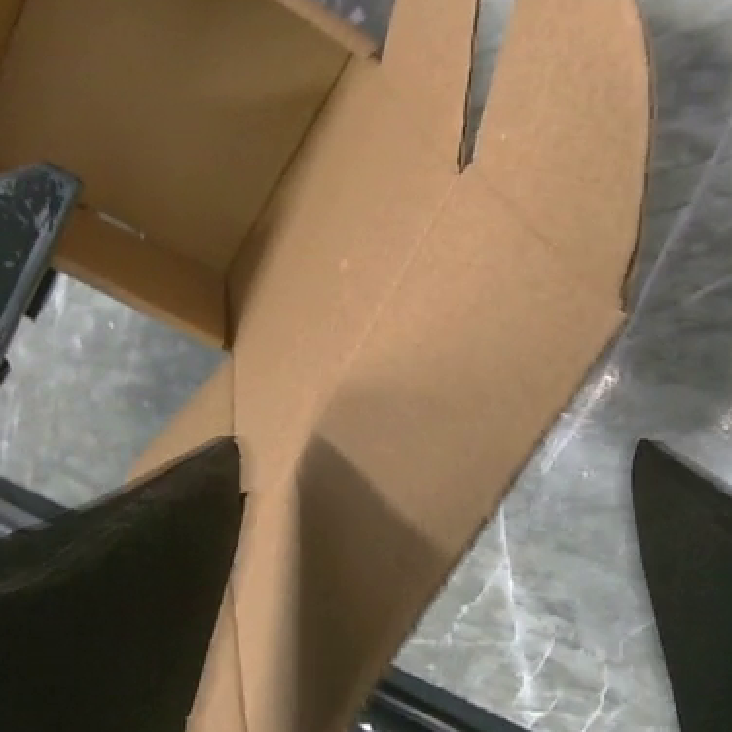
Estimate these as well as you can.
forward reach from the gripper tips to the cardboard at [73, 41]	6.3 inches
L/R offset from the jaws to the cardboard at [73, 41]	left 4.9 inches
